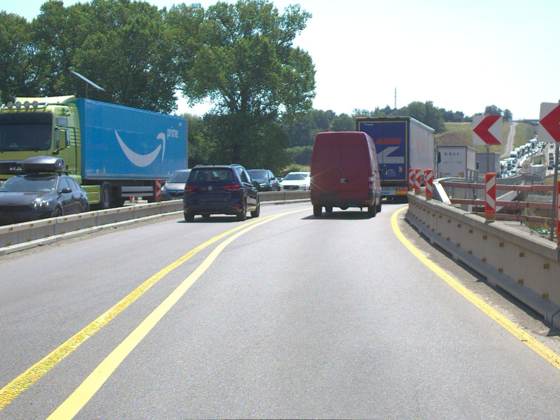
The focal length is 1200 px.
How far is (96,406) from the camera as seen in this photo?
8166mm

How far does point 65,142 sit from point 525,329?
1209 inches

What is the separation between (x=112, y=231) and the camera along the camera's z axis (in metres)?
28.8

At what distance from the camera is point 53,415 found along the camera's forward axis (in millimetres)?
7714

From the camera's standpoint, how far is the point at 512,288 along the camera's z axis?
15291mm

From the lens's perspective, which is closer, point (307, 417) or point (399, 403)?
point (307, 417)

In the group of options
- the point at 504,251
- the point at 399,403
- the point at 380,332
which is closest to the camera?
the point at 399,403

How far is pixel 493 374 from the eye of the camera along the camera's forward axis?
9.77 m

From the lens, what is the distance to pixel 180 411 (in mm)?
8031

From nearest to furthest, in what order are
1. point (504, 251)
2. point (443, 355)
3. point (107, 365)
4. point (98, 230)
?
point (107, 365) → point (443, 355) → point (504, 251) → point (98, 230)

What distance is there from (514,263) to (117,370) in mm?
7790

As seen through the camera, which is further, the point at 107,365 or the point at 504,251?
the point at 504,251

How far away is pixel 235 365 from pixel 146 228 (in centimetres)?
2151

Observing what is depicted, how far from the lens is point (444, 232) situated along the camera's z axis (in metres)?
24.8

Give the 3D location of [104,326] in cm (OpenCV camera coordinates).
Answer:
(-177, 116, 1208)

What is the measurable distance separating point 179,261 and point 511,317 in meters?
8.04

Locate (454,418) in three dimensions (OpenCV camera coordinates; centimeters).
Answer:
(116, 137, 796)

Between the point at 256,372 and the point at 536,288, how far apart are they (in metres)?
5.75

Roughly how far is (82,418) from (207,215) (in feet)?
87.1

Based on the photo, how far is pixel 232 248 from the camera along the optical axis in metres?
23.1

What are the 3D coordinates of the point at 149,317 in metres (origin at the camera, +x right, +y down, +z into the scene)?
(-1.41, 1.15, 12.91)

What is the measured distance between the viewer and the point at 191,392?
8.76 meters

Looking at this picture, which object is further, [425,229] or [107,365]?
[425,229]
